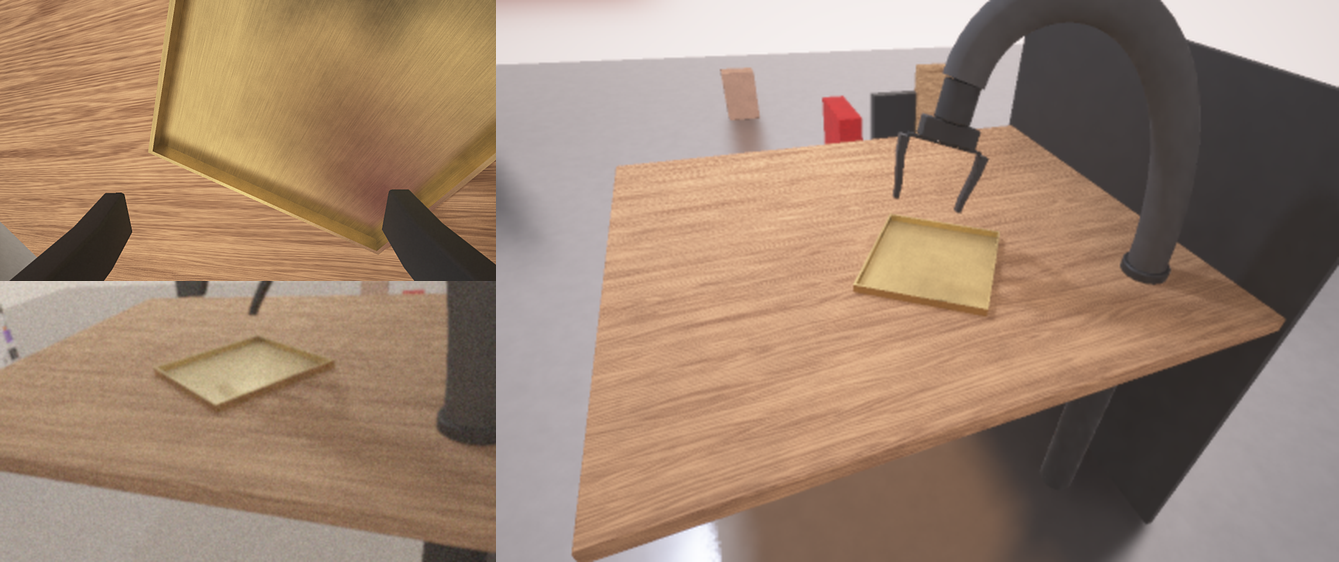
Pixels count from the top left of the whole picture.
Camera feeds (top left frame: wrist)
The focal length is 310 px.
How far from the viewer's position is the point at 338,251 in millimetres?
333

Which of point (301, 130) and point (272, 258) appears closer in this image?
point (301, 130)

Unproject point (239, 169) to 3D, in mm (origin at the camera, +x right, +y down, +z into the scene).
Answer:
(-8, 27, 296)

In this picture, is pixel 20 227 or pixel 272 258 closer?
pixel 272 258

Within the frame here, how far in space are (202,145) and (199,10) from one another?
121 millimetres

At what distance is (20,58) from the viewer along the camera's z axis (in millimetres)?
292

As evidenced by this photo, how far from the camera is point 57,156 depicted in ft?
1.22

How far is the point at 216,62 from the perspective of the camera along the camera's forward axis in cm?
23.5

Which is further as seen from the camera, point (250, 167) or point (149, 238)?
point (149, 238)

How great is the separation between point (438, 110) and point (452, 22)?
0.06 meters

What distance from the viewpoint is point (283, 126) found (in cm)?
25.3

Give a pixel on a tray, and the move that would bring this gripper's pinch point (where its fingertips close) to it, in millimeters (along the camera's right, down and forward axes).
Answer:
[330,103], offset (57, -57, 97)

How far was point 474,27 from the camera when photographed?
0.581 feet

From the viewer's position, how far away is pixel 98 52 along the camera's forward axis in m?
0.26

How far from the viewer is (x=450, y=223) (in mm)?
269

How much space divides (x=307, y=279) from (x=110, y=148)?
27.5 cm

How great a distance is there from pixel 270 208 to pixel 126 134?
163 millimetres

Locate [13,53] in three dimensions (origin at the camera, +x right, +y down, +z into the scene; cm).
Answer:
(-21.7, -8.0, 29.1)
